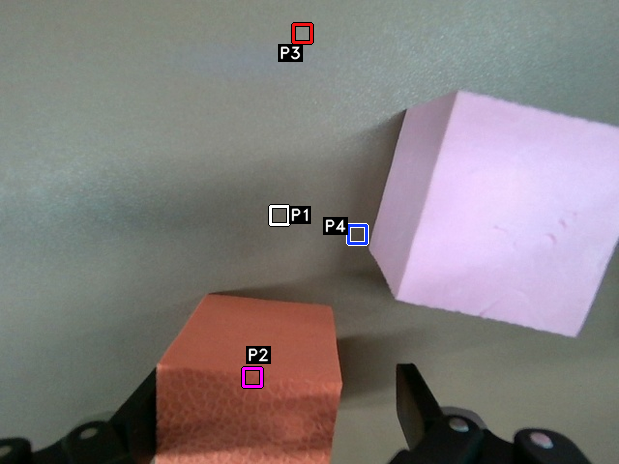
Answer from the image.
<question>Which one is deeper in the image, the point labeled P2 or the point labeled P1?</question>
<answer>The point labeled P1.</answer>
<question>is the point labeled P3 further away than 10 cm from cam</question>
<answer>Yes.</answer>
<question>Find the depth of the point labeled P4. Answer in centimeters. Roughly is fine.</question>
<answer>17 cm.</answer>
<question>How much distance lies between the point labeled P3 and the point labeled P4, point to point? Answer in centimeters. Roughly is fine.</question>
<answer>9 cm.</answer>
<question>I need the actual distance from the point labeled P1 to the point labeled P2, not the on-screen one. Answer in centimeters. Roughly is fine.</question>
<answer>7 cm.</answer>
